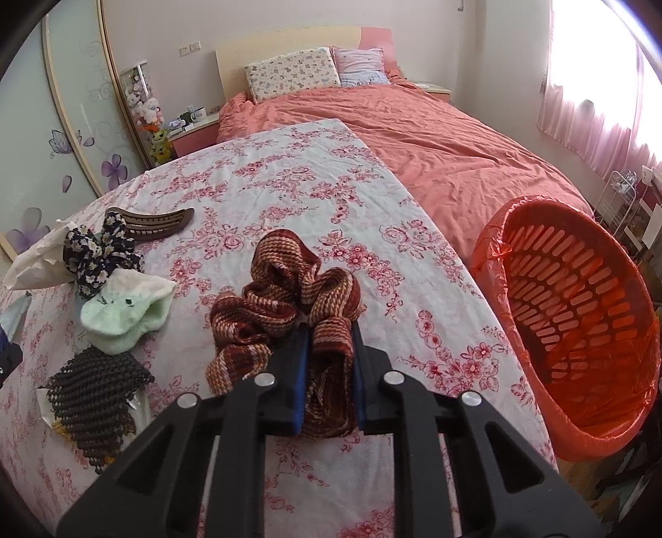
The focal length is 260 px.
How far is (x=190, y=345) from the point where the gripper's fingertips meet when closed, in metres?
0.08

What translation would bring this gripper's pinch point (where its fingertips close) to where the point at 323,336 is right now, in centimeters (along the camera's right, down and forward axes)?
(-0.3, -1.0, -3.0)

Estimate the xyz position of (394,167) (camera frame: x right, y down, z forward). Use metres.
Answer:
(0.201, -0.316, 0.717)

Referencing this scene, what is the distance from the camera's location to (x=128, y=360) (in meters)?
0.10

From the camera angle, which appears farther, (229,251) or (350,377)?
(229,251)

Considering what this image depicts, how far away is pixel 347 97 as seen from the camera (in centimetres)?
135.8

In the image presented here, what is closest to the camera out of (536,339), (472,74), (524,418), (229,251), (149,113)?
(524,418)

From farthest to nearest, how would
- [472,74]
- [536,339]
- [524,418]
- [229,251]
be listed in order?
[472,74]
[536,339]
[229,251]
[524,418]

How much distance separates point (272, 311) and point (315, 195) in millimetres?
128

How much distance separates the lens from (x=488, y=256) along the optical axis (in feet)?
0.55

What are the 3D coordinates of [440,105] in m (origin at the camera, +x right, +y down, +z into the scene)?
(0.703, -1.049, 1.254)

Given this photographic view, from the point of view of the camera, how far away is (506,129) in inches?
73.77

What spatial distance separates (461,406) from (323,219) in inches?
6.21

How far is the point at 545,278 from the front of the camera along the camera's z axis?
0.27m

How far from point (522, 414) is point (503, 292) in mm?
85

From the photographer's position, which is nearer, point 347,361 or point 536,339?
point 347,361

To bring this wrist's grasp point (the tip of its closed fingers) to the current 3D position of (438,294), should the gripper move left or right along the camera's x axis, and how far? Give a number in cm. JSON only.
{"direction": "right", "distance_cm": 6.4}

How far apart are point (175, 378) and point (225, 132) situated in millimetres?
1382

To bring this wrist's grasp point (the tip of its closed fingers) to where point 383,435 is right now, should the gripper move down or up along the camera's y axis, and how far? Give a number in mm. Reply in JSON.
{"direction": "down", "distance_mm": 38}

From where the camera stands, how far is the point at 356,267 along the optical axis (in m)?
0.16

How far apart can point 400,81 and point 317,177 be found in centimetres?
208.8

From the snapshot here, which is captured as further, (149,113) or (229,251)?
(149,113)

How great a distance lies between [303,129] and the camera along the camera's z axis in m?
0.33

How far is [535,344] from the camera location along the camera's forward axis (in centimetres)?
31.2

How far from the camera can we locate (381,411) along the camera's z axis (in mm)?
67

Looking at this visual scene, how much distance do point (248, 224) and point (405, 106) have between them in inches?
57.45

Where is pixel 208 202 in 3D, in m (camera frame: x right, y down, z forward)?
(-0.119, -0.067, 0.225)
